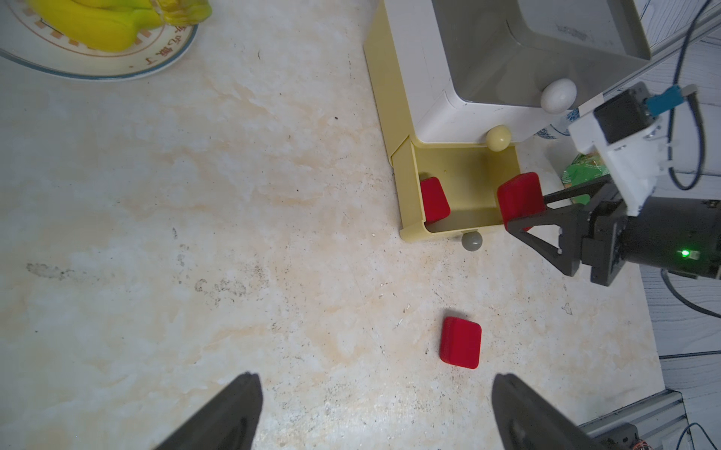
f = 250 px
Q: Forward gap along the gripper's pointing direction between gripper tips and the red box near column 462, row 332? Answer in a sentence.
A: Measured along the approach axis, the fingertips are short of the red box near column 462, row 332 by 18.8 cm.
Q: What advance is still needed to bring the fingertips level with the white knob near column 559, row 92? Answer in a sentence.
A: Moving straight along its axis, the tool tip reaches the level of the white knob near column 559, row 92 after 20.7 cm.
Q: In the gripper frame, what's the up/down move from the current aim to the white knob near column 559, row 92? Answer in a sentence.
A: In the gripper frame, the vertical correction needed to align with the white knob near column 559, row 92 is 9.4 cm up.
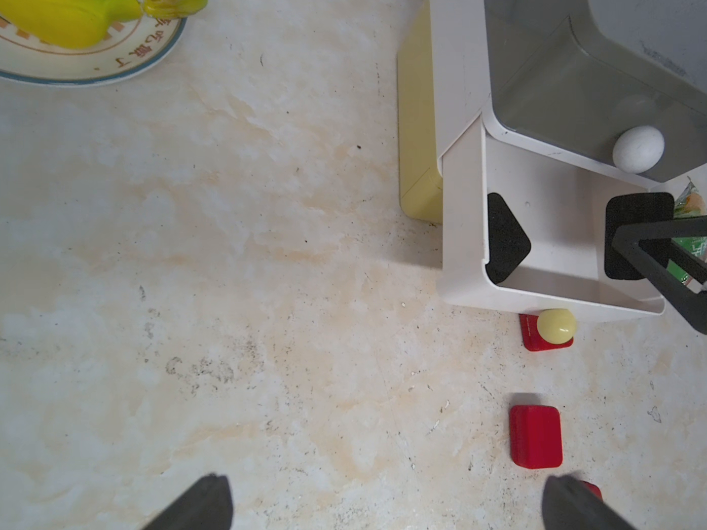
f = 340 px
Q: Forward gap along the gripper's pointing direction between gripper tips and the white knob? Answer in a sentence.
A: Measured along the approach axis, the fingertips are short of the white knob by 17.9 cm.
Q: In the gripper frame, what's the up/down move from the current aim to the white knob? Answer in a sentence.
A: In the gripper frame, the vertical correction needed to align with the white knob is 6.8 cm up.
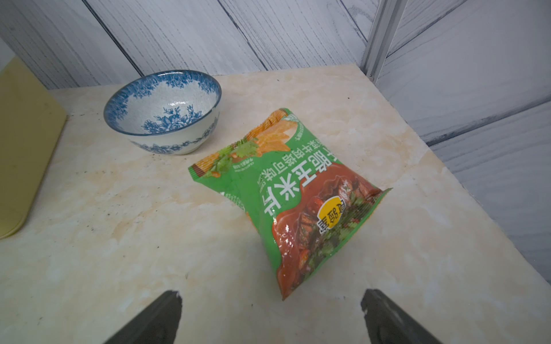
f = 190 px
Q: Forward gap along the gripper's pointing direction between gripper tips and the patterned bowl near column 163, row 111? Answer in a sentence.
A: Measured along the approach axis, the fingertips are short of the patterned bowl by 19.4 cm.
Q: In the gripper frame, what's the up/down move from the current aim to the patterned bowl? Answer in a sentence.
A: In the gripper frame, the vertical correction needed to align with the patterned bowl is 5.3 cm up.
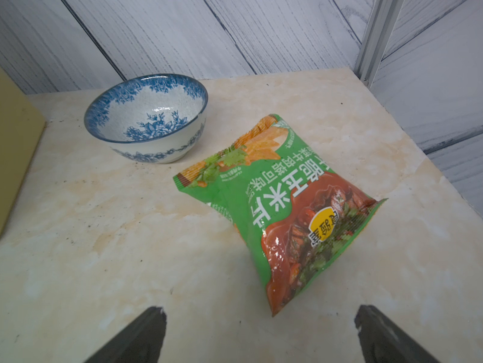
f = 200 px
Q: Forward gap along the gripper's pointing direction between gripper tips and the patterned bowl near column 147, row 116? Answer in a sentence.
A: Measured along the approach axis, the fingertips are short of the patterned bowl by 19.5 cm.
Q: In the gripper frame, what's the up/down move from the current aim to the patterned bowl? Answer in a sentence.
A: In the gripper frame, the vertical correction needed to align with the patterned bowl is 5.4 cm up.
